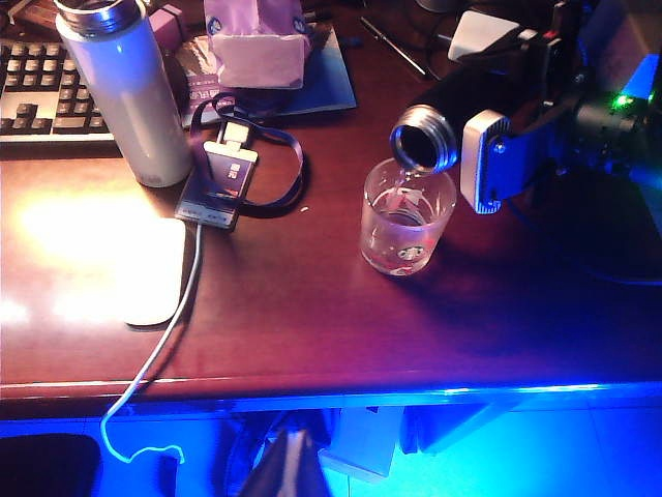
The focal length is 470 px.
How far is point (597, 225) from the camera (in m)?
0.502
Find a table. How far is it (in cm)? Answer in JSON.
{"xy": [310, 311], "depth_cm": 44.2}
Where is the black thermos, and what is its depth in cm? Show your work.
Pixel: (440, 119)
Endpoints: (399, 162), (497, 75)
Size in the image = √((497 − 399)² + (162 − 75)²) = 131 px
True size ≈ 9.9 cm
Distance from the camera = focal length × true size ÷ size in the image = 470 × 9.9 ÷ 131 = 35.5 cm
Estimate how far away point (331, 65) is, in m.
0.595
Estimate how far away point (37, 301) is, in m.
0.436
